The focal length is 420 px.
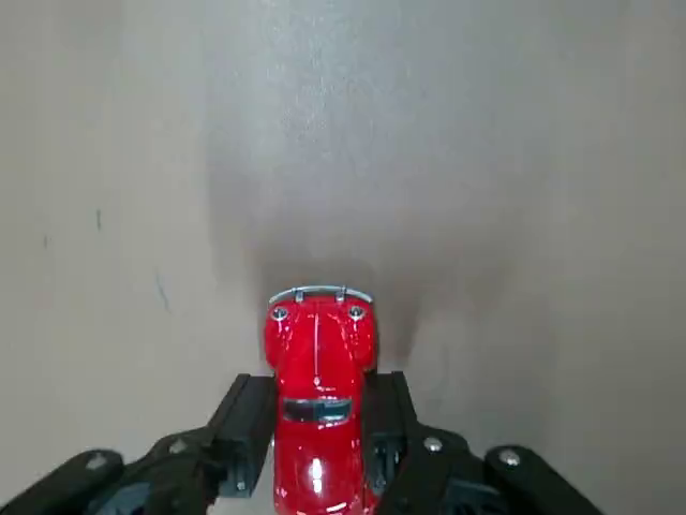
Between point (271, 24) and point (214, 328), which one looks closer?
point (271, 24)

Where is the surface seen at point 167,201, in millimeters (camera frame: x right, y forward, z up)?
(-78, 181, 27)

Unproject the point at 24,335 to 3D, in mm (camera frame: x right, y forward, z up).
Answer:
(-152, 194, -35)

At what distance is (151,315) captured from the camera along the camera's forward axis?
189mm

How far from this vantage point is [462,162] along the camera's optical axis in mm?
173

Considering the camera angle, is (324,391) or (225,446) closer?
(225,446)

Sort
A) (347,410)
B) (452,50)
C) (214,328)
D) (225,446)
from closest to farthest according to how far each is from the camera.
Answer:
(225,446), (347,410), (452,50), (214,328)

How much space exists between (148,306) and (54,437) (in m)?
0.085

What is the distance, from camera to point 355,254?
18.1 cm

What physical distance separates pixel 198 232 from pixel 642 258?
19.2 centimetres

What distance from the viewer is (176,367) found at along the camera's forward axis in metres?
0.193

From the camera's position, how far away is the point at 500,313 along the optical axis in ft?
0.595

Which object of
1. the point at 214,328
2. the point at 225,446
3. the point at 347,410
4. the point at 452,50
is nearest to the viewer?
the point at 225,446

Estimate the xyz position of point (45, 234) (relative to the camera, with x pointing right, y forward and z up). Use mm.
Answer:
(-136, 186, 12)

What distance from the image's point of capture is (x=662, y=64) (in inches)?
6.45

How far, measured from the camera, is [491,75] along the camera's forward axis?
0.167 m

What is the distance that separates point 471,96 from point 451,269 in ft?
0.237

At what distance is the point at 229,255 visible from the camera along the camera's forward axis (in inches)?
7.22

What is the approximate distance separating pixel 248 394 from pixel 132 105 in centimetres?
13.2

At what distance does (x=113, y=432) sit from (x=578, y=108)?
255 mm

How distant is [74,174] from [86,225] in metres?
0.023

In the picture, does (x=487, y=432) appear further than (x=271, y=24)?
Yes

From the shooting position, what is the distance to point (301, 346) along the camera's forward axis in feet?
0.466
